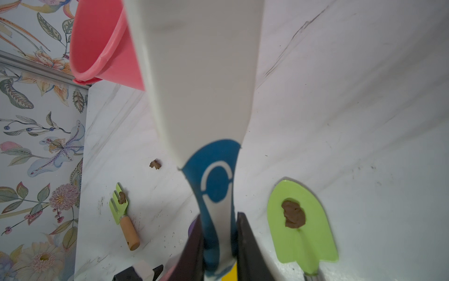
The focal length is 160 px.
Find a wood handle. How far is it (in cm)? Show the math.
Pixel: (130, 233)
Endpoints: (123, 216), (136, 248)
Size in pixels = sqrt((136 - 123)^2 + (248 - 216)^2) = 35 px
True size ≈ 7.9 cm
Depth = focal length * true size / size in pixels = 160 * 7.9 / 35 = 36.1 cm
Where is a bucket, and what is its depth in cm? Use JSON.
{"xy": [103, 59], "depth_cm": 20.5}
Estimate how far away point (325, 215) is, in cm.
20.1
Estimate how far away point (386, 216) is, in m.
0.174
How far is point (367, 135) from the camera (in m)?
0.190
